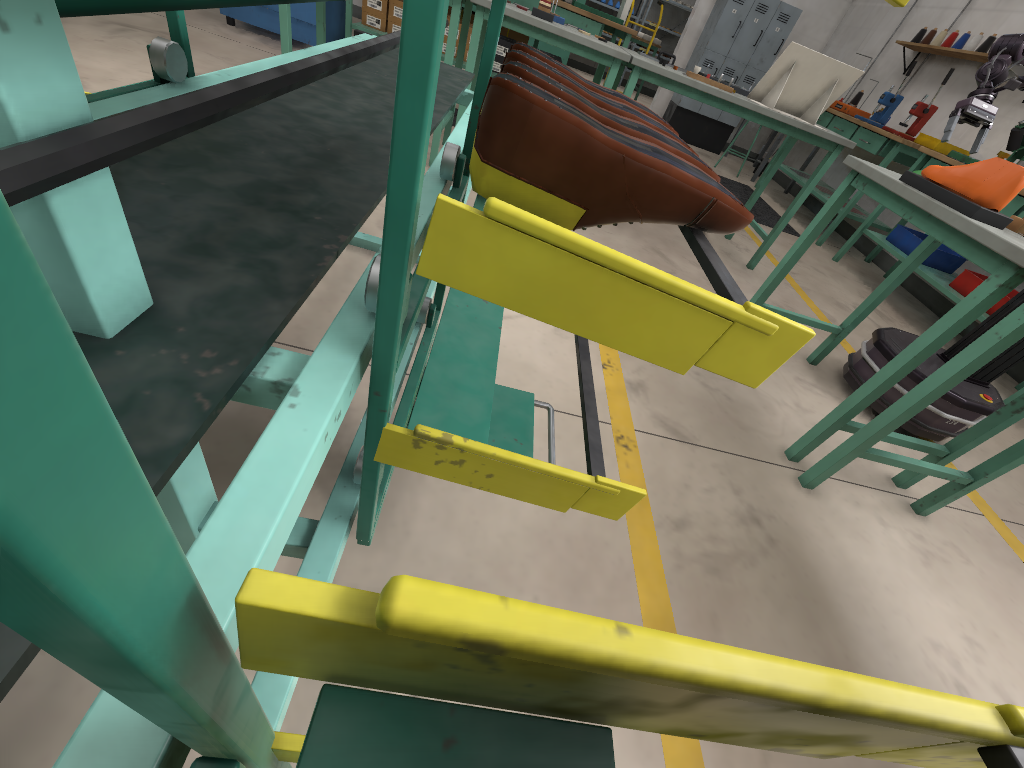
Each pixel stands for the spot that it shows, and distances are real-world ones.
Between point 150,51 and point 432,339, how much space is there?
0.615 meters

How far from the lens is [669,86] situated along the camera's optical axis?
219.3 centimetres

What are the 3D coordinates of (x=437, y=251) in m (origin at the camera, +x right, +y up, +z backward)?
(-0.052, 0.093, -0.302)

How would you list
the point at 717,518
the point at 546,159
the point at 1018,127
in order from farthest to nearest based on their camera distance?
the point at 1018,127, the point at 717,518, the point at 546,159

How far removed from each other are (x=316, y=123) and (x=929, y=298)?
4507mm

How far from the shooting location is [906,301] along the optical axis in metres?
3.357

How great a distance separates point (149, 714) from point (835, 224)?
4797 millimetres

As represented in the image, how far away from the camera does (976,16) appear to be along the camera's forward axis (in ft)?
11.783

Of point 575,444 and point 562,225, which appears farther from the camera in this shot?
point 575,444

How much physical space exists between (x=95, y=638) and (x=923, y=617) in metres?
1.730

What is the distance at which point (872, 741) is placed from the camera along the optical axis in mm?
155

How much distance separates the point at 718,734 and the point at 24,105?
44.2cm

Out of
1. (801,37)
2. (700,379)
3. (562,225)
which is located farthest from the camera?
(801,37)

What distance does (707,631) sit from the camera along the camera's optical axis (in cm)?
97.1

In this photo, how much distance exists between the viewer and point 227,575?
0.233 m

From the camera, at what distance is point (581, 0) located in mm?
5117

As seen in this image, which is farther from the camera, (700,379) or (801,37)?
(801,37)

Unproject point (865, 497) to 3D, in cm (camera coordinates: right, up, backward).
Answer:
(121.1, -38.9, -147.7)

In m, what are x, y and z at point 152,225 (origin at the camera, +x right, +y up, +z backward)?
(-0.361, 0.159, -0.433)

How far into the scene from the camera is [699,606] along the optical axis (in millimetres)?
1009

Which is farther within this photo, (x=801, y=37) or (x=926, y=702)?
(x=801, y=37)

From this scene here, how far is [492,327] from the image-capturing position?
0.711m

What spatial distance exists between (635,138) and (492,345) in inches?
13.57
